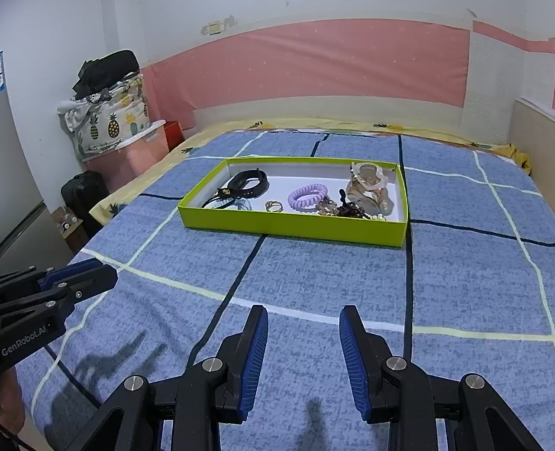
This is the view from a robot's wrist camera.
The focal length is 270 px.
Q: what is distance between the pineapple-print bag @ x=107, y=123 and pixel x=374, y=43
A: roughly 146.0 centimeters
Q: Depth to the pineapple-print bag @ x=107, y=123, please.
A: roughly 115.1 centimeters
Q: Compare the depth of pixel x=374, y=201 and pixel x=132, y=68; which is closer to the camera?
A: pixel x=374, y=201
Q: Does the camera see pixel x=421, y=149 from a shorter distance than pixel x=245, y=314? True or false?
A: false
